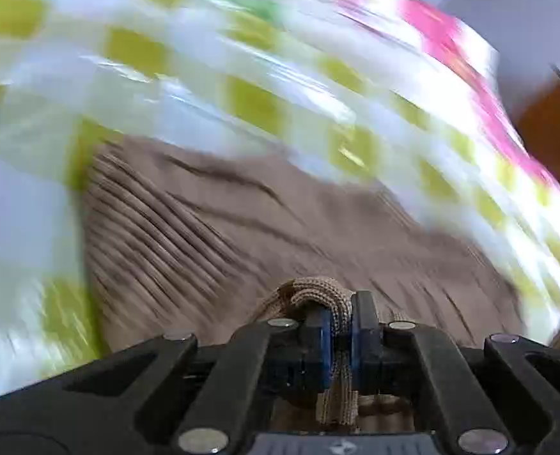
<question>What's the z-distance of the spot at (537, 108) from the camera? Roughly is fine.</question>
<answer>~150 centimeters.</answer>
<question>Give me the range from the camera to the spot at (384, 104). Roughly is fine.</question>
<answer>~53 centimeters.</answer>
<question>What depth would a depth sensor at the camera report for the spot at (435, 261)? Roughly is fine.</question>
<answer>~42 centimeters.</answer>
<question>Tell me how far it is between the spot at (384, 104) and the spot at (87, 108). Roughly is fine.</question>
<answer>~35 centimeters.</answer>
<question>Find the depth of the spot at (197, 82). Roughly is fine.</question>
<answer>~37 centimeters.</answer>
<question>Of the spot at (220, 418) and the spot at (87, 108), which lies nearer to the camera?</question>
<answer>The spot at (220, 418).</answer>
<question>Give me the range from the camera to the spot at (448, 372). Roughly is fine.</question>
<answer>~8 centimeters.</answer>
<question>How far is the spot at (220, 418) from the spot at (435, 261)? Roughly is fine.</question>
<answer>~38 centimeters.</answer>
